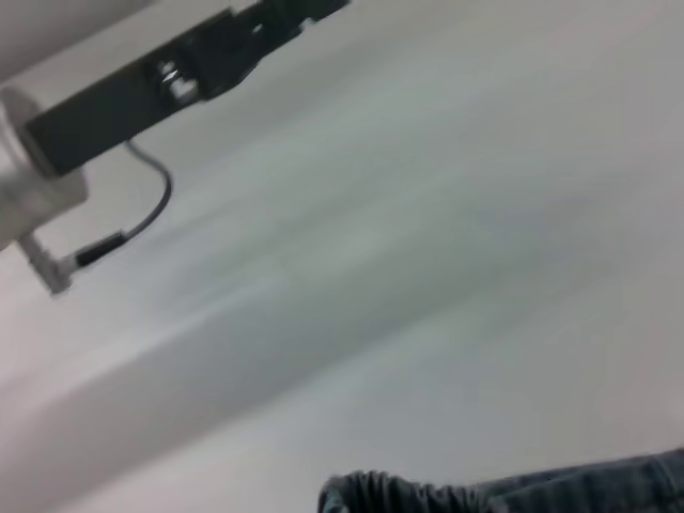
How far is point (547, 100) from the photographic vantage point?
385 mm

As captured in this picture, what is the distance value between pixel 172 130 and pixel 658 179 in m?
0.320

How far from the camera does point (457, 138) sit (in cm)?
38.8

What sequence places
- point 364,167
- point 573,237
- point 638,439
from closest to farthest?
point 638,439, point 573,237, point 364,167

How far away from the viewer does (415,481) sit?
27.8 centimetres

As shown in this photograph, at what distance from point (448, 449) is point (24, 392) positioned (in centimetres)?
24.4

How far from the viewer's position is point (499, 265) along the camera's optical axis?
33.0cm

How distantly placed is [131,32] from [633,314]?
46.5cm

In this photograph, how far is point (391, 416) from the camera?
0.300 m

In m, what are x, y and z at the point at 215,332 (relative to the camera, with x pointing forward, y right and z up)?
(0.358, -0.074, -0.041)

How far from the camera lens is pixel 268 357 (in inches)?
13.32

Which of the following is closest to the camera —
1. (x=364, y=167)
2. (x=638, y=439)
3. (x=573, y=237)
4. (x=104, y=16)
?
(x=638, y=439)

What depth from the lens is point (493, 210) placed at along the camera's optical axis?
0.351m

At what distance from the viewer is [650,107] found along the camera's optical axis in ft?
1.183

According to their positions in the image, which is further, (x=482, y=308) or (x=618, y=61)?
(x=618, y=61)

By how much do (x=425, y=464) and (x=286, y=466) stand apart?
6.5 cm

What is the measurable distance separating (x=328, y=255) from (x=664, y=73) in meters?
0.217

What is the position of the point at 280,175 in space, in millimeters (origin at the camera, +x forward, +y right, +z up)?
(413, -44, 52)

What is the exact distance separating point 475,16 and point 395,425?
292 millimetres

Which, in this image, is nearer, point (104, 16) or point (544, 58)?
point (544, 58)

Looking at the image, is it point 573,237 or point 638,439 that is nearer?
point 638,439

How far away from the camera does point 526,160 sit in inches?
14.32

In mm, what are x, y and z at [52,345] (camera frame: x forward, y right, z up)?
(386, -175, -52)
